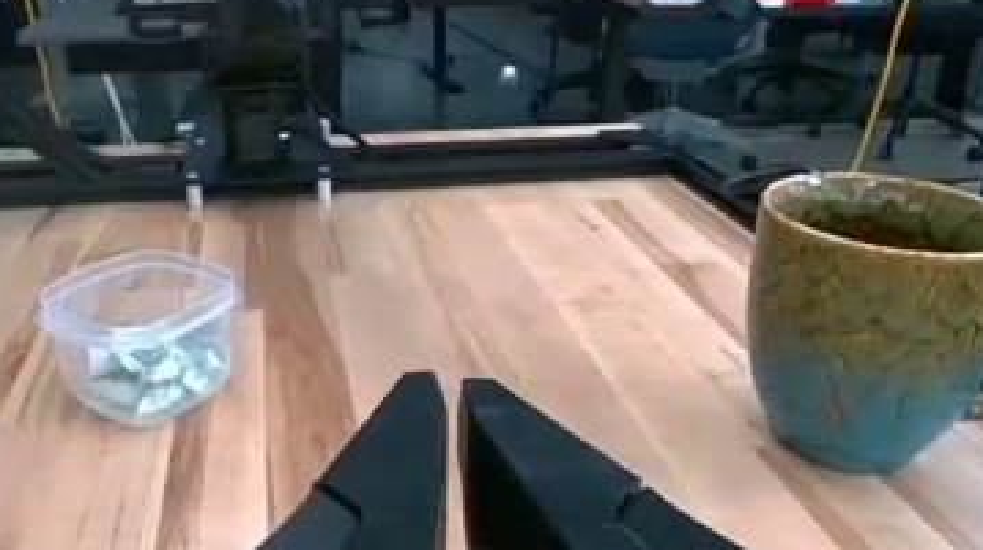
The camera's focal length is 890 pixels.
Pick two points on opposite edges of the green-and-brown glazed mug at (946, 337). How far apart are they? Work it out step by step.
Actual size ≈ 10.8 cm
Opposite edges: (946, 187), (946, 430)
Apparent size = 430 - 187 = 243 px
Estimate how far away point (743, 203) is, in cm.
70.1
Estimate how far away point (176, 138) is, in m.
0.864
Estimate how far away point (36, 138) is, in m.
0.730
